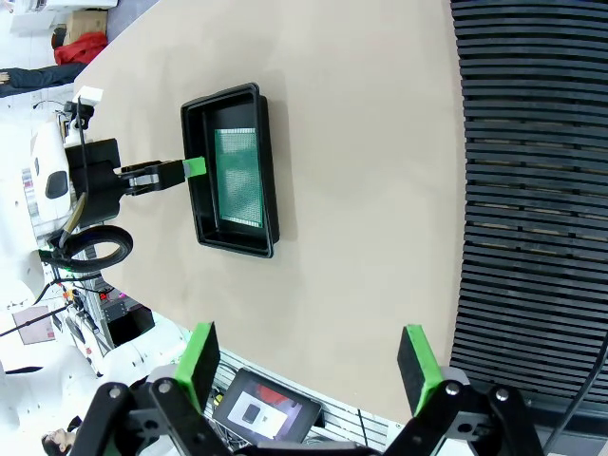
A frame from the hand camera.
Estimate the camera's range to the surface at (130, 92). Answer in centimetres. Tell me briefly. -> 53.5 cm from the camera.
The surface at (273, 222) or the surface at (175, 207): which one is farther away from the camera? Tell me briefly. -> The surface at (175, 207) is further away.
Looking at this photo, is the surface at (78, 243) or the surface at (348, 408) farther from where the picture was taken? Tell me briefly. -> Farther: the surface at (348, 408)
